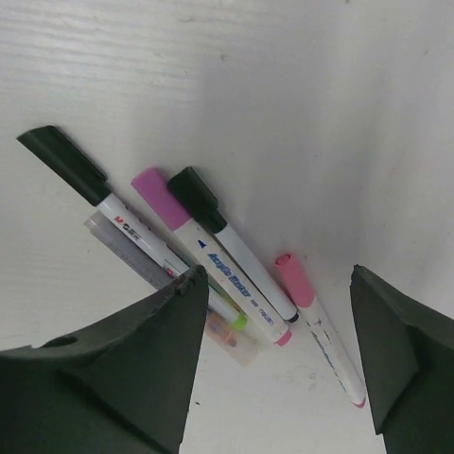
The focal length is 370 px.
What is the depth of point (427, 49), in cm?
17.1
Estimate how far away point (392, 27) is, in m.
0.166
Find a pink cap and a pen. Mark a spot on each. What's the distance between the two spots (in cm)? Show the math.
Pink cap: pixel (150, 183), depth ≈ 17.2 cm
Pen: pixel (200, 245), depth ≈ 18.3 cm
Gap across the image ≈ 3.6 cm
Depth gap = 18.3 - 17.2 = 1.1 cm
Total distance = sqrt(gap across the image^2 + depth gap^2) = sqrt(3.6^2 + 1.1^2) = 3.8 cm
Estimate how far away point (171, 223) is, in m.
0.177
